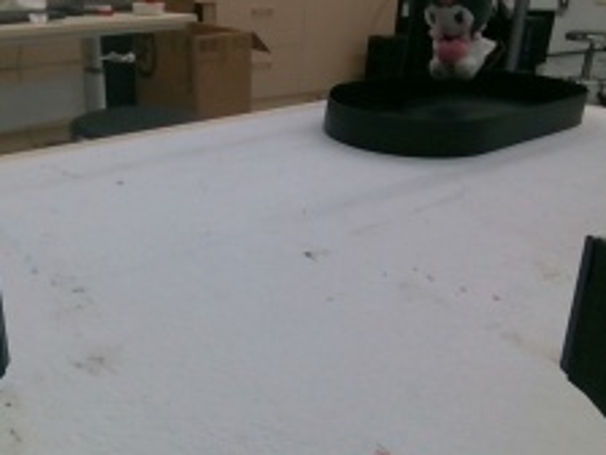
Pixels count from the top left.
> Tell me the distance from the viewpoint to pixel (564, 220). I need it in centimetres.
37.0
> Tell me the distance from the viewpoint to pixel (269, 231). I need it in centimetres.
32.8
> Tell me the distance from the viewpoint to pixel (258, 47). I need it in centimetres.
289.9
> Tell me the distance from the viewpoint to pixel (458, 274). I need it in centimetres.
29.5
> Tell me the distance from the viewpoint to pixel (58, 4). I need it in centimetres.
175.6
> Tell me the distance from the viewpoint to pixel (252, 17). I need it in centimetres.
292.6
